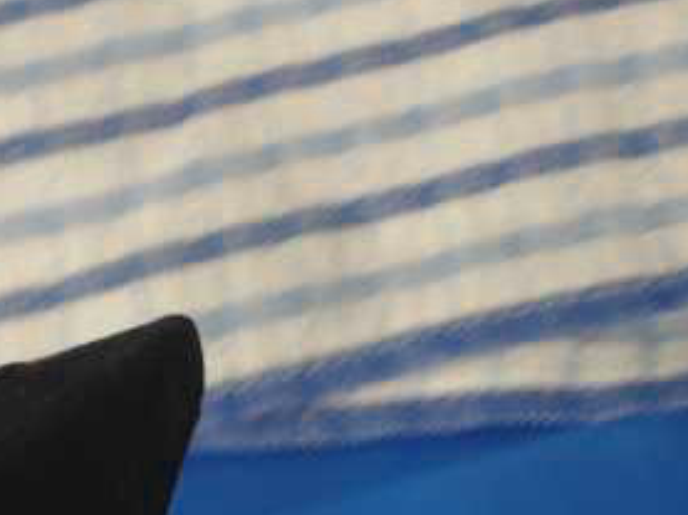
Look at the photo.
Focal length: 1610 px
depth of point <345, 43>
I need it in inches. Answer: 11.6
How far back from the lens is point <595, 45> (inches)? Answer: 11.5
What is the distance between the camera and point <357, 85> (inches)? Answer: 11.5
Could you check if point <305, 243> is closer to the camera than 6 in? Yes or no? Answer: no
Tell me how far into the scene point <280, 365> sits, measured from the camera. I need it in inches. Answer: 10.8
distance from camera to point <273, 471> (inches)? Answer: 10.6
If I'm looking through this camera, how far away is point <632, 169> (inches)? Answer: 11.2
